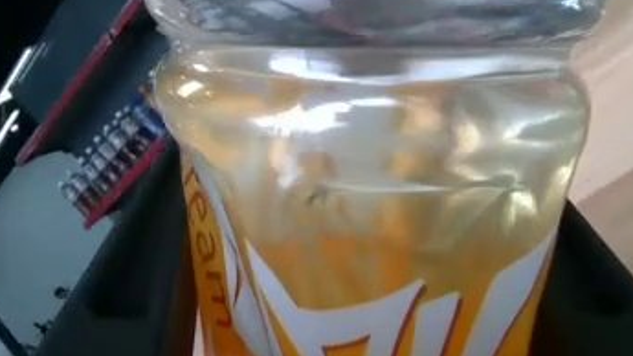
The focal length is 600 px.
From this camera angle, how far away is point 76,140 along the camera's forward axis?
225.8 centimetres

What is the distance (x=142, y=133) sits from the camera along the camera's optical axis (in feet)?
6.737

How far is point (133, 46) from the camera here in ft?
6.711

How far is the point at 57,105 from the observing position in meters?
2.019

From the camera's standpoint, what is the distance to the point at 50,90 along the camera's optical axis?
2140 millimetres

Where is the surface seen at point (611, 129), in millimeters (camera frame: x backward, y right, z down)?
(-422, 205, -34)

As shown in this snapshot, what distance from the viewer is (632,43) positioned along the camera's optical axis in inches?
15.52

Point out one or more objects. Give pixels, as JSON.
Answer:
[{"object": "bottle", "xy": [371, 252]}]

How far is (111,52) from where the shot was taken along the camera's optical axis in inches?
76.72

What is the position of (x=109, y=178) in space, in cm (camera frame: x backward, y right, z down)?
(-210.3, -73.3, 0.2)

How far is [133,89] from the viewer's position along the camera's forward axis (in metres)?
2.125
